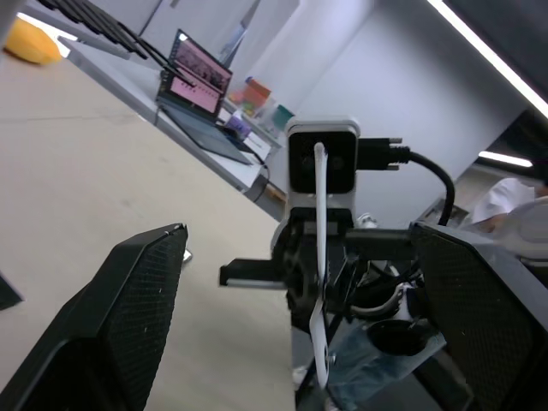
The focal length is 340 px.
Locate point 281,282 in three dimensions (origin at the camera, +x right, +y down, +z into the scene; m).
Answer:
(0.006, 0.047, 0.203)

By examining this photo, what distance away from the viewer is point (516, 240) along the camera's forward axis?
0.870 ft

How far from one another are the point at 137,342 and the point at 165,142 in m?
0.717

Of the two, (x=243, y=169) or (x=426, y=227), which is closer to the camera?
(x=426, y=227)

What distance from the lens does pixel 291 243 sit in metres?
0.198

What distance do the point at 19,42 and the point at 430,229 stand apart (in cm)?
63.3

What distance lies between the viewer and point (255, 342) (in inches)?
13.38

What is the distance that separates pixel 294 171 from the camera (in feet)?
0.700

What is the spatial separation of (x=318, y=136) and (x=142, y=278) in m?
0.154

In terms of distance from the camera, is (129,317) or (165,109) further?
(165,109)

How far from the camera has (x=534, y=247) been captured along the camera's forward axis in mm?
248

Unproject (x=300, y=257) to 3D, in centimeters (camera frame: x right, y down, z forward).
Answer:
(1.5, 2.6, 16.8)

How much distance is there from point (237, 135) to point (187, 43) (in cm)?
41.2

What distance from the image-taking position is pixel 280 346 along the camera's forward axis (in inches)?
14.43

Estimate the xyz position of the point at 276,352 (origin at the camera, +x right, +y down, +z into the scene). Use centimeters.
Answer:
(0.6, 15.6, 35.3)

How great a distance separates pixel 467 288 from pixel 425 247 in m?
0.022

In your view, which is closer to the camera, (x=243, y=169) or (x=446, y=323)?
(x=446, y=323)

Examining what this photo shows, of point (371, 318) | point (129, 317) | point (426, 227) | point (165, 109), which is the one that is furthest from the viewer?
point (165, 109)

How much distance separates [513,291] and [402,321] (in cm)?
30.3

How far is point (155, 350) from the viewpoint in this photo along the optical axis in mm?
76

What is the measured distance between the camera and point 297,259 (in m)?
0.173

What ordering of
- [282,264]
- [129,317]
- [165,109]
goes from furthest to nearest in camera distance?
[165,109]
[282,264]
[129,317]

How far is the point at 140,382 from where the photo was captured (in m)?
0.069
